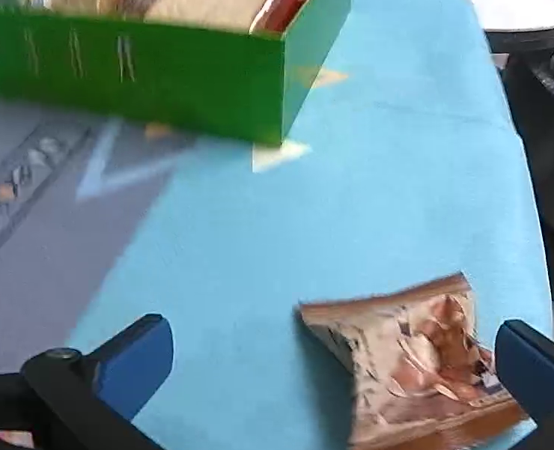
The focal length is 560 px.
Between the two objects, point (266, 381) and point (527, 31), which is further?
point (527, 31)

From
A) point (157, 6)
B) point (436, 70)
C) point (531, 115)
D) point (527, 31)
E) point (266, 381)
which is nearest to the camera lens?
point (266, 381)

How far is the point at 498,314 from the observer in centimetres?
21.7

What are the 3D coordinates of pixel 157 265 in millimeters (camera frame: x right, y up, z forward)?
(-52, -18, 237)

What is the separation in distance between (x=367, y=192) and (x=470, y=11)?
10.27 inches

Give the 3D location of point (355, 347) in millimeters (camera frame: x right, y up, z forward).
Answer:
(26, -42, 186)

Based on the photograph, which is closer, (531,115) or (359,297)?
(359,297)

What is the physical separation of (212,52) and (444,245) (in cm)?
14.0

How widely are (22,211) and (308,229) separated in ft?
0.469

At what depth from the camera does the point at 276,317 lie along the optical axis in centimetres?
22.0

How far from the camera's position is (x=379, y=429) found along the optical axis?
164 millimetres

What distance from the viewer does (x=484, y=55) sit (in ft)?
1.229

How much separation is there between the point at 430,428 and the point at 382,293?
0.245 ft

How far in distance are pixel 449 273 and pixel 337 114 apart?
0.406 ft

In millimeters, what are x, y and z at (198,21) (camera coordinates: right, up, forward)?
(-41, 103, 270)

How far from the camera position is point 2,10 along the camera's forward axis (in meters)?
0.269

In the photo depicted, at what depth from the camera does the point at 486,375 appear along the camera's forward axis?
6.95 inches

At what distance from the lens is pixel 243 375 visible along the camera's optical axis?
202 millimetres

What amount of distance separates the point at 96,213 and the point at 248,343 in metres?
0.103

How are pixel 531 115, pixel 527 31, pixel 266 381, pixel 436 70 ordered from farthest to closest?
pixel 531 115 > pixel 527 31 > pixel 436 70 > pixel 266 381

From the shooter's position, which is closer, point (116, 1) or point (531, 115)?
point (116, 1)

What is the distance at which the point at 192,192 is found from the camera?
0.883ft

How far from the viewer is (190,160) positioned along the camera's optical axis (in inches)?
11.26
